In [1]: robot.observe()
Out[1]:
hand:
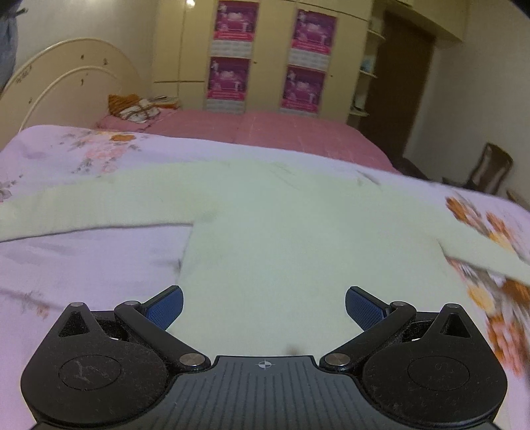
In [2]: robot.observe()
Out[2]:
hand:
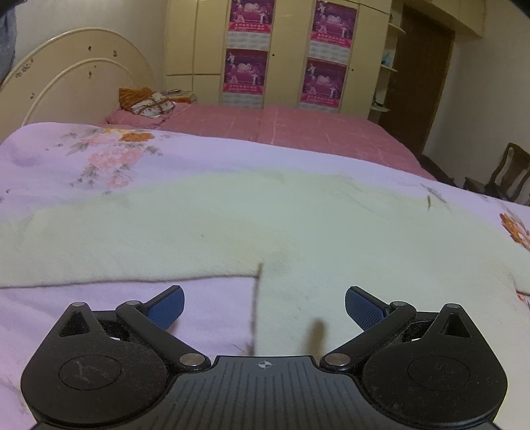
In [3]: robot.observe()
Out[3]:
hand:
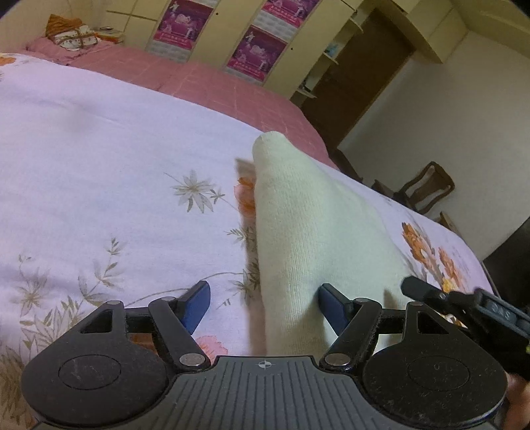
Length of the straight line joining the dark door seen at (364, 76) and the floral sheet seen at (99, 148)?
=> 3.365 meters
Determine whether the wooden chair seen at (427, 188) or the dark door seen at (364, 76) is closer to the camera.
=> The wooden chair
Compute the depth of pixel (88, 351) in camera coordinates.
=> 0.056 meters
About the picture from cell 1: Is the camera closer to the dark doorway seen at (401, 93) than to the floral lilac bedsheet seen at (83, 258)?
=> Nope
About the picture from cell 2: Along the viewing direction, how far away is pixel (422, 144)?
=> 2.796 meters
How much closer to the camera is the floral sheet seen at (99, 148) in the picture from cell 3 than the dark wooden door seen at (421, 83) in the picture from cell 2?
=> 2.038 meters
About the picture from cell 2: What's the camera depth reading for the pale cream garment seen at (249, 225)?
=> 0.239 meters
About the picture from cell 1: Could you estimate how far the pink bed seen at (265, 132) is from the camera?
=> 1.420 meters
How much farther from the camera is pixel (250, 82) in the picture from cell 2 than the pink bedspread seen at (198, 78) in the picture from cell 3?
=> 0.794 meters
